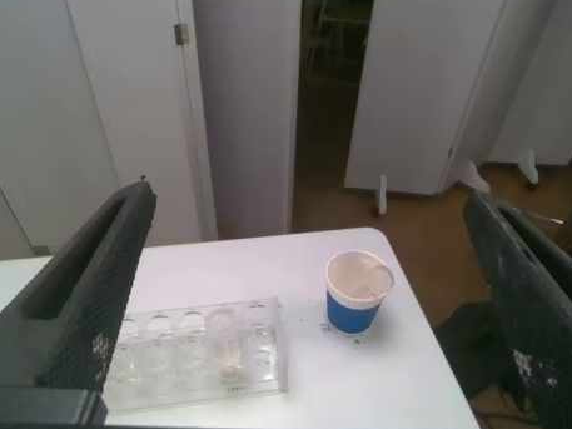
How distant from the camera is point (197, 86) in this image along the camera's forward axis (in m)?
0.944

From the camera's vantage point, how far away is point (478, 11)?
126.7 centimetres

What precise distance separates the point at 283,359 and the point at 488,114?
5.003ft

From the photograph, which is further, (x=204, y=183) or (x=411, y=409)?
(x=204, y=183)

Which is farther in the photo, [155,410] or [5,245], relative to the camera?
[5,245]

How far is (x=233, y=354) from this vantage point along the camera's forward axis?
1.347 ft

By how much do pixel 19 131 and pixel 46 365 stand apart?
1407 mm

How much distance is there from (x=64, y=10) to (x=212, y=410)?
103.4 centimetres

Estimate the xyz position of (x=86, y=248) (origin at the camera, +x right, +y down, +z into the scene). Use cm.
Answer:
(-4.6, 0.8, 9.1)

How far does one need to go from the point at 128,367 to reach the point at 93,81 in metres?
0.955

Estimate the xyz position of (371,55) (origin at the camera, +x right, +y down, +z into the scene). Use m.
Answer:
(0.290, -0.543, 1.395)

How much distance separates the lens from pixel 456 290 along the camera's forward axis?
1436 millimetres

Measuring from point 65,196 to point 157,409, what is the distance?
1169mm

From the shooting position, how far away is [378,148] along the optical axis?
1636 mm

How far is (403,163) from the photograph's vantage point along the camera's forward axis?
1.671 metres

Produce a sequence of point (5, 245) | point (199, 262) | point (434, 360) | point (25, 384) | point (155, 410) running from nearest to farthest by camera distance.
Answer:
point (25, 384) < point (155, 410) < point (434, 360) < point (199, 262) < point (5, 245)

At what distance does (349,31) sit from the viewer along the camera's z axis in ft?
7.767

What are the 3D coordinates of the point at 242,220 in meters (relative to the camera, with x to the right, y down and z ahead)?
(-0.161, 0.023, 1.486)

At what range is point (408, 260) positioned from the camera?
153.2 centimetres

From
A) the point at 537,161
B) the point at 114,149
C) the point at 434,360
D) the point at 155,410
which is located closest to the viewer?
the point at 155,410

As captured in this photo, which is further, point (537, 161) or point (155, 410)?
point (537, 161)

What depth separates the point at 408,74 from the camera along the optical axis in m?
1.431

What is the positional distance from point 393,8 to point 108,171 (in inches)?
41.75
